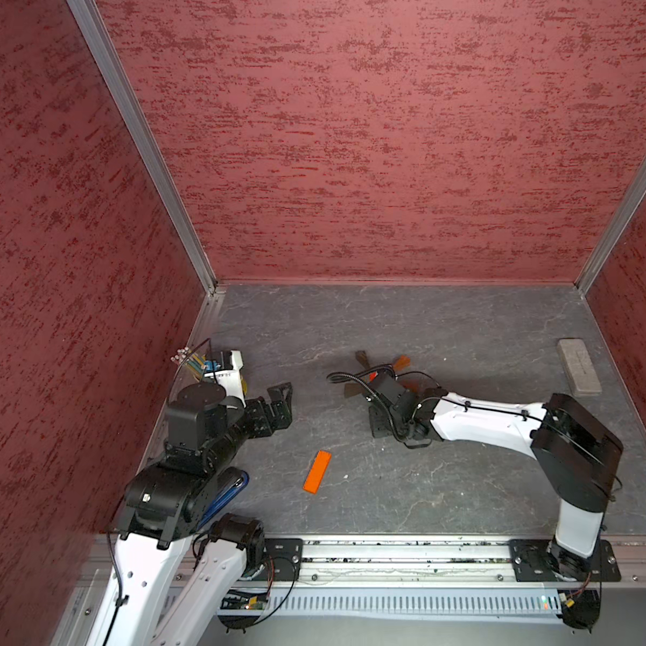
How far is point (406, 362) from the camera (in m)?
1.027
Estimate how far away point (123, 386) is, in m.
0.852
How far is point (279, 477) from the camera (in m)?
0.857
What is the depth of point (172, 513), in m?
0.427
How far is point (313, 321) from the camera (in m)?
1.139
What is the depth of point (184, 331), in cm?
113.6
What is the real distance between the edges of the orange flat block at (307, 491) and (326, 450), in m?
0.091
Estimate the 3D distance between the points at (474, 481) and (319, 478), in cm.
33.9
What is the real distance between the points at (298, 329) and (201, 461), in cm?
66.6
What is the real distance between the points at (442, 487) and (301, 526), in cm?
30.6
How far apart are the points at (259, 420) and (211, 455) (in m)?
0.101
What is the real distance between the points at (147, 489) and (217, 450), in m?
0.090
